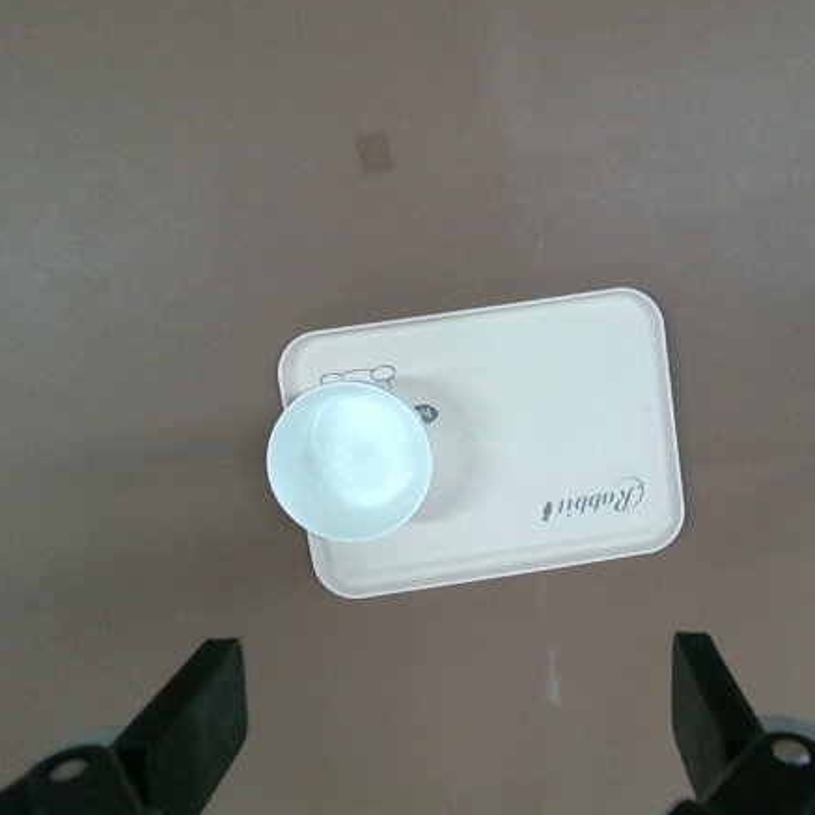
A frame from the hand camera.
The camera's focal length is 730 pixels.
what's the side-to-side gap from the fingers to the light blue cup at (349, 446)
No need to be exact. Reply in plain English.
114 millimeters left, approximately.
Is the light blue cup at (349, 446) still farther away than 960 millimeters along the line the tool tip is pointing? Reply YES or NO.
NO
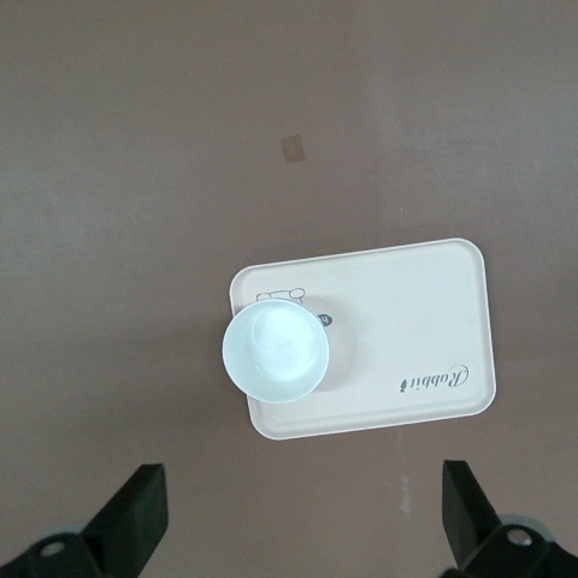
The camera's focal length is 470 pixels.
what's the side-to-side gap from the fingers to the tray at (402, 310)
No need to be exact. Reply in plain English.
91 millimeters right, approximately.
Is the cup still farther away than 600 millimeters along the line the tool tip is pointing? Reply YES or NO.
NO
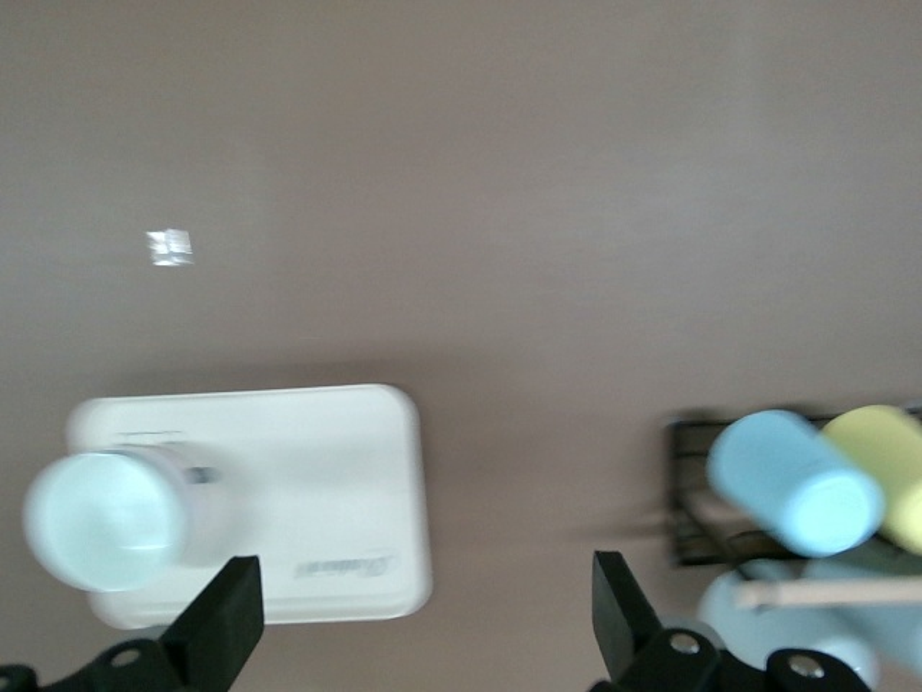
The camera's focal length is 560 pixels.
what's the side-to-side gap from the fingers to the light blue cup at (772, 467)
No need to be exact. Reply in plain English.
210 millimeters right, approximately.
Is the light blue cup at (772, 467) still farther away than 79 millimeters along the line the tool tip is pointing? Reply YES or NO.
YES
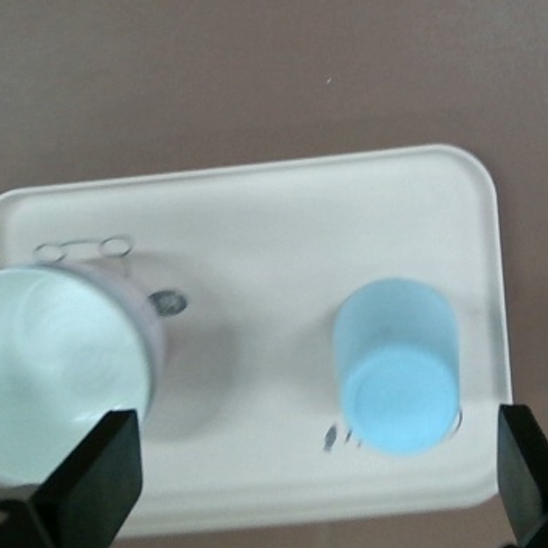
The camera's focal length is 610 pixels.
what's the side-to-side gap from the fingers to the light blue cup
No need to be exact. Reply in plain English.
27 millimeters right, approximately.
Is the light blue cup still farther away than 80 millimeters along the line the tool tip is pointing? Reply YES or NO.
YES
